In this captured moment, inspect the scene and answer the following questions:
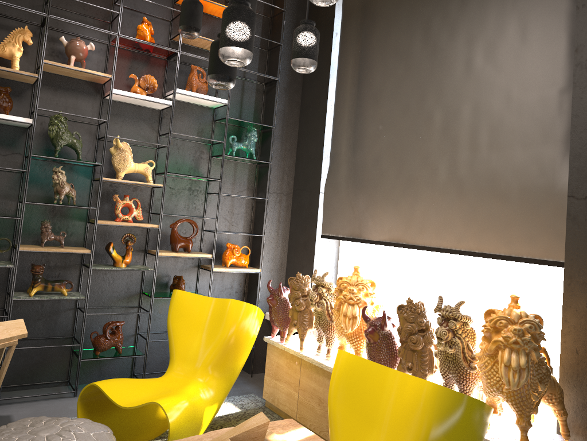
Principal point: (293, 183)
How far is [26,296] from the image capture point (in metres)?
3.60

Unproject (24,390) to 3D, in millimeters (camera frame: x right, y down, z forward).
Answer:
(-1999, 1535, 3765)

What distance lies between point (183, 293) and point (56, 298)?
1.02m

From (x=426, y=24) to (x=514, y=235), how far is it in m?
1.70

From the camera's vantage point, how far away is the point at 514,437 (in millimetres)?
2305

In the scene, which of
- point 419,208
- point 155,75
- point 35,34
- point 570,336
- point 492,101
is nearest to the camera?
point 570,336

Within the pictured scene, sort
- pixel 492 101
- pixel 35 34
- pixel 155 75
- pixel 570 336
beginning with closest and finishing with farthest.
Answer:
1. pixel 570 336
2. pixel 492 101
3. pixel 35 34
4. pixel 155 75

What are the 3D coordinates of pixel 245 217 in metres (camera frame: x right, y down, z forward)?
(-0.46, 0.32, 4.85)

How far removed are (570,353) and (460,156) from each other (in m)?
1.38

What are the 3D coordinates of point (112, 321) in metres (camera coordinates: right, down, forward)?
(-1.43, 1.09, 4.01)

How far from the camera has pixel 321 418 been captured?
3261mm

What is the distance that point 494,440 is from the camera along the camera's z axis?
226 cm

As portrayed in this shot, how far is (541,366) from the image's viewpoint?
7.26 ft

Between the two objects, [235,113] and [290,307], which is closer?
[290,307]

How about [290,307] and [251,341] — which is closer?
[251,341]

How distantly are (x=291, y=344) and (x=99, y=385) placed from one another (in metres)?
1.38

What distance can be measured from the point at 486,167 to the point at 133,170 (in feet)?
8.66

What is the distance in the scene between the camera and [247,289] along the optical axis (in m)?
4.85

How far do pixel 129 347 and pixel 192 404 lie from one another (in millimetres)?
1575

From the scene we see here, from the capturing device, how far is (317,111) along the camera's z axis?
187 inches

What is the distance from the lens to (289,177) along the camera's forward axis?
16.1 feet

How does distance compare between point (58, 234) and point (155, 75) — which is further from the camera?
point (155, 75)

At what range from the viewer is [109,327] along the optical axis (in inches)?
154
